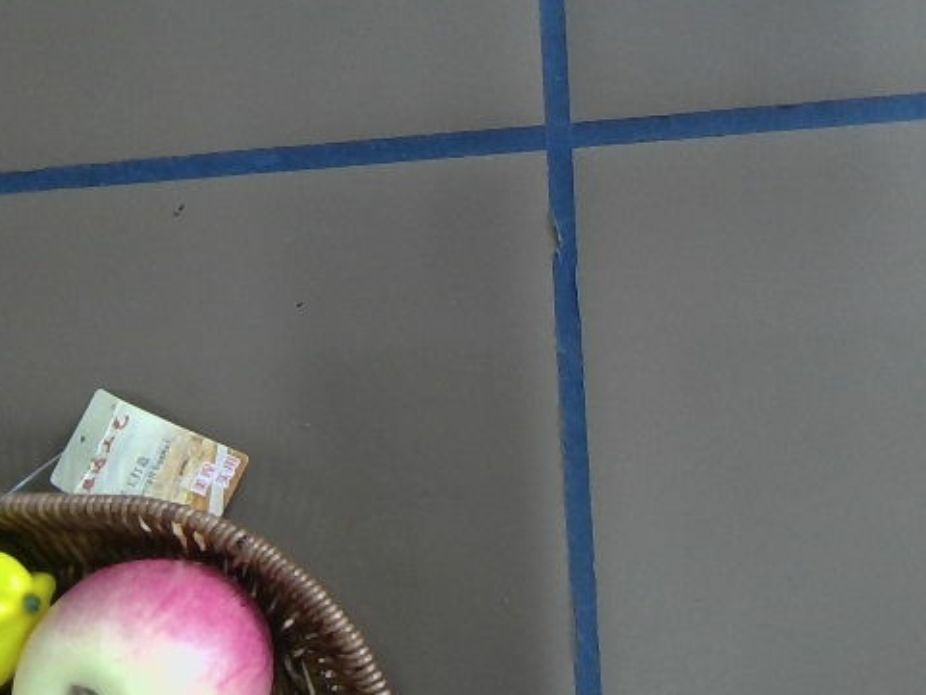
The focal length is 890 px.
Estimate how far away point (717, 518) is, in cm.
34.5
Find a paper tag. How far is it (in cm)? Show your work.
Location: (147, 453)
Opposite edges: (71, 436), (225, 505)
Size in the image = sqrt((225 - 71)**2 + (505 - 436)**2) = 169 px
True size ~ 7.2 cm
Distance = focal length * true size / size in the image = 890 * 7.2 / 169 = 37.9 cm
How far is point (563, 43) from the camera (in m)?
0.35
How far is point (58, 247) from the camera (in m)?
0.38
